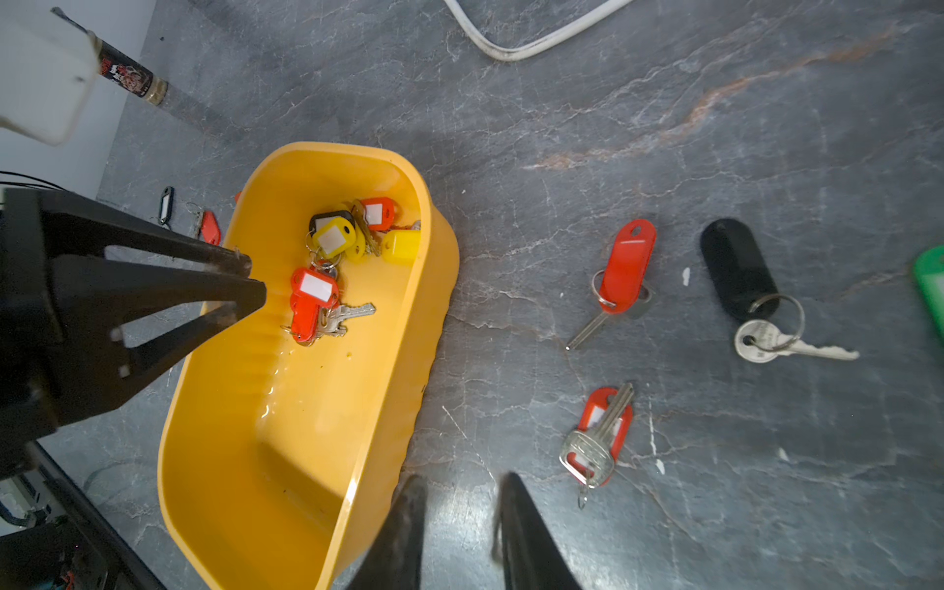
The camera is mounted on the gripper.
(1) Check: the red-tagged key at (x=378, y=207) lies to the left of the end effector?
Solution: yes
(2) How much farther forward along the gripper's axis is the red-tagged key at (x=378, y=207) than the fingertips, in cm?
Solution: Estimated 18.3 centimeters.
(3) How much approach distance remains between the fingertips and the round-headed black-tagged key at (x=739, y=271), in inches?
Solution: About 3.3 inches.
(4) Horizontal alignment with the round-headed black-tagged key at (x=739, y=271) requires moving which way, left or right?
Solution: I'd say right.
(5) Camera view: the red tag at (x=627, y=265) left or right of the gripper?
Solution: Right for the red tag at (x=627, y=265).
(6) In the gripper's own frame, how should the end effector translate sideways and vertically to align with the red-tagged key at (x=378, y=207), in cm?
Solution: Aligning the claw with the red-tagged key at (x=378, y=207) in gripper coordinates takes 6.4 centimeters left and 3.1 centimeters up.
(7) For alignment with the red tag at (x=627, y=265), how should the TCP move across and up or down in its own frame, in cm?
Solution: The in-plane displacement from the gripper axis to the red tag at (x=627, y=265) amounts to 8.4 centimeters right and 2.4 centimeters up.
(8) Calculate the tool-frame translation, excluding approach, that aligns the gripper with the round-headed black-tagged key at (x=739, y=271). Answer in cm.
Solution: It's 13.1 centimeters right and 2.6 centimeters up in the gripper's frame.
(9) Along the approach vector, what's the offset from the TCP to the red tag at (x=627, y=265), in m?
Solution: The red tag at (x=627, y=265) is 0.097 meters ahead.
